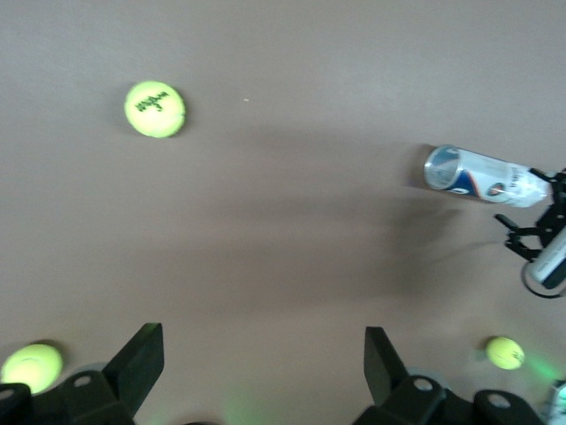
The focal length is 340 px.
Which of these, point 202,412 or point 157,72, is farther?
point 202,412

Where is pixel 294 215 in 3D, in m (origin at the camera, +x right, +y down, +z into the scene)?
(0.015, -0.001, 0.564)

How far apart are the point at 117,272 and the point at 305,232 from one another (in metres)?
0.301

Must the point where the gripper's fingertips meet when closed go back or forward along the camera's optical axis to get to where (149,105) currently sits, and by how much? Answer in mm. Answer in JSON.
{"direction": "forward", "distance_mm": 239}

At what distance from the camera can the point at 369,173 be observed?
0.576m

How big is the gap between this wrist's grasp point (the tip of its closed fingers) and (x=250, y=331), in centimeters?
47.3

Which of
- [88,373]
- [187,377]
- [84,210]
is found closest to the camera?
[88,373]

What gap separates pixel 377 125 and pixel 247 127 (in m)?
0.211

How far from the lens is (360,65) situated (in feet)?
1.689

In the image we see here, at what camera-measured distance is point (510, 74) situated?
59.0 cm

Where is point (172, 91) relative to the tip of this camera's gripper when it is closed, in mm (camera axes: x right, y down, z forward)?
(-130, -215, 255)

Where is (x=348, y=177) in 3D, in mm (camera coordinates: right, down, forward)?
(104, -64, 568)

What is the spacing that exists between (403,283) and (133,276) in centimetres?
49.0

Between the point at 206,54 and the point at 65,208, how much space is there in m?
0.286

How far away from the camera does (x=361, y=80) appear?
0.523 metres

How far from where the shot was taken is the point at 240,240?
0.553 meters

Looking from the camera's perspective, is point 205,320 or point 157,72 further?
point 205,320

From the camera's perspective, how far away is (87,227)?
1.592 feet

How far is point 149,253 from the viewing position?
0.520 meters

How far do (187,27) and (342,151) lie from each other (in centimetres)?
28.3

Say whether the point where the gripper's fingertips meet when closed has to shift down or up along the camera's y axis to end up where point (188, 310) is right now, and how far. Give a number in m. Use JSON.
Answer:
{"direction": "down", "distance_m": 0.093}

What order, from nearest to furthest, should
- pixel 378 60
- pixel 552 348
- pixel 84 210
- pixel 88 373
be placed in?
pixel 88 373 → pixel 84 210 → pixel 378 60 → pixel 552 348

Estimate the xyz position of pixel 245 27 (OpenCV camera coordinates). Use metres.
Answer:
(-0.054, -0.255, 0.458)

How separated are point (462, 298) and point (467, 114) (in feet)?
1.259

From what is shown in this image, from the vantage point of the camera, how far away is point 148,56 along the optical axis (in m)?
0.440

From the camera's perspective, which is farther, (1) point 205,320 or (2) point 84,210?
(1) point 205,320

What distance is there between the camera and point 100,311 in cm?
52.8
